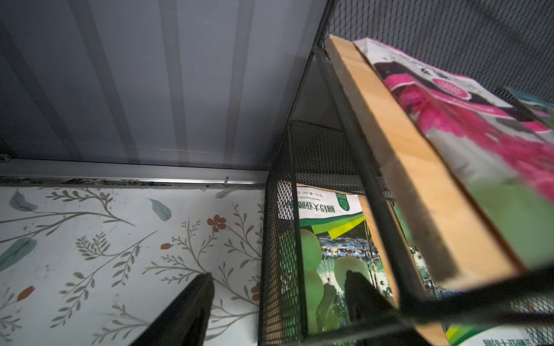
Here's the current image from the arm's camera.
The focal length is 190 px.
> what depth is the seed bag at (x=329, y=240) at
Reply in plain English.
The seed bag at (x=329, y=240) sits about 221 millimeters away.
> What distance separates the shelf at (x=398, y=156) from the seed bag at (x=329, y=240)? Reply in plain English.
Looks like 168 millimeters.
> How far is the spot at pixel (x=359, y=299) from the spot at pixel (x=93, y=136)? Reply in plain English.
That's roughly 285 millimeters.
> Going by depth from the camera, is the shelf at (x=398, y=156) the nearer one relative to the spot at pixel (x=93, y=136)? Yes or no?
Yes.
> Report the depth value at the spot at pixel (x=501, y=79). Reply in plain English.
Approximately 247 millimeters.
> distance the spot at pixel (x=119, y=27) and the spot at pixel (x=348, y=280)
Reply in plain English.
It's about 227 millimeters.
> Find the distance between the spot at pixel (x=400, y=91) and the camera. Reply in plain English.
Roughly 111 millimeters.
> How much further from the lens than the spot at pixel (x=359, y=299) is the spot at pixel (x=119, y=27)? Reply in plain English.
Around 71 millimeters deeper.
